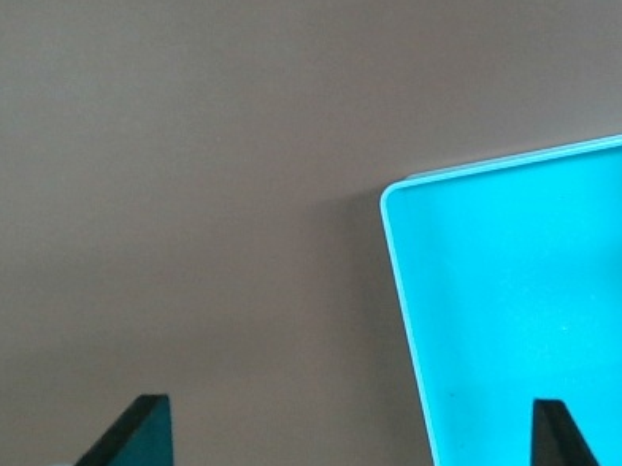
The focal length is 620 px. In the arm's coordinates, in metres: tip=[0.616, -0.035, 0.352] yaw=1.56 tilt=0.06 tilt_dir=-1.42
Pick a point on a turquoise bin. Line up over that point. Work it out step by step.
Turquoise bin: at (581, 275)
Going straight down, the gripper lands at: (403, 214)
Error right in the picture ~ 0.148 m
Error up in the picture ~ -0.058 m
Picture right, in the arm's axes = (cos(yaw), sin(yaw)) = (cos(1.56), sin(1.56)) = (0.011, 1.000)
Picture up, in the arm's axes = (-sin(yaw), cos(yaw)) = (-1.000, 0.011)
Move = error right * picture right + error up * picture up = 0.148 * (0.011, 1.000) + (-0.058) * (-1.000, 0.011) = (0.060, 0.147) m
Target = tip + move = (0.616, -0.035) + (0.060, 0.147) = (0.676, 0.112) m
Length of the move = sqrt(0.060**2 + 0.147**2) = 0.159 m
Lined up before the move (within 0.02 m)? 0.159 >= 0.02, so no
